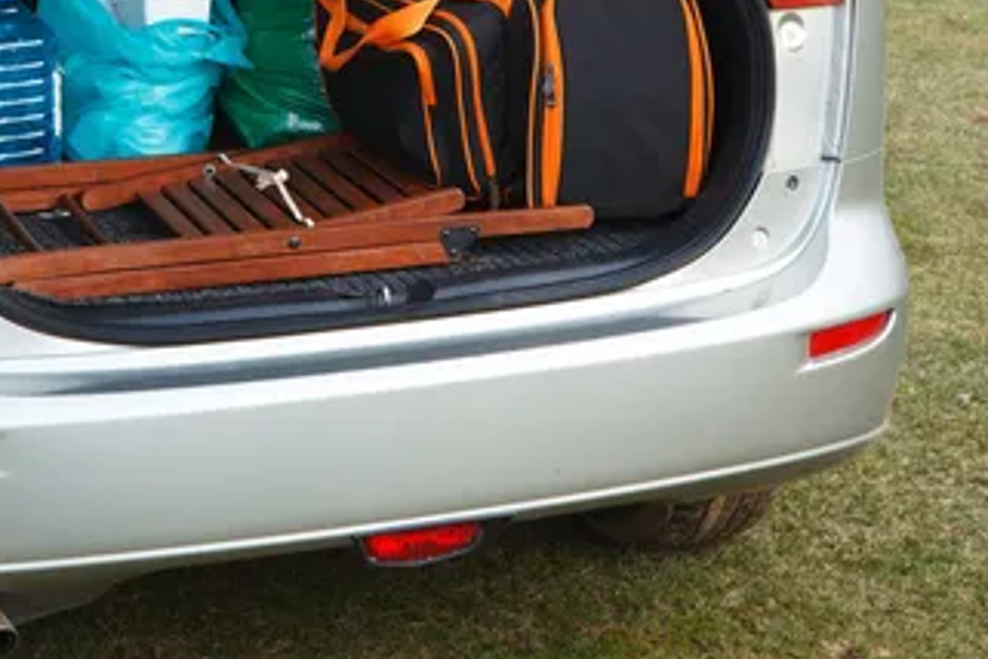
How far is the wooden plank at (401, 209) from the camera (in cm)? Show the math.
Edges: (320, 222), (466, 204)
Actual span ≈ 21.6 cm
Span in pixels = √((466 − 320)² + (222 − 204)²) = 147 px
Focal length ≈ 2350 px
Depth = focal length × actual span / span in pixels = 2350 × 21.6 / 147 = 345.3 cm
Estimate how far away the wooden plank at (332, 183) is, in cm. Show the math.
Edges: (289, 191), (378, 176)
Actual span ≈ 14.5 cm
Span in pixels = √((378 − 289)² + (191 − 176)²) = 90 px
Depth = focal length × actual span / span in pixels = 2350 × 14.5 / 90 = 378.6 cm
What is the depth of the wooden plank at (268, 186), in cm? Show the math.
Edges: (237, 165), (313, 227)
Actual span ≈ 15.2 cm
Span in pixels = √((313 − 237)² + (227 − 165)²) = 98 px
Depth = focal length × actual span / span in pixels = 2350 × 15.2 / 98 = 364.5 cm
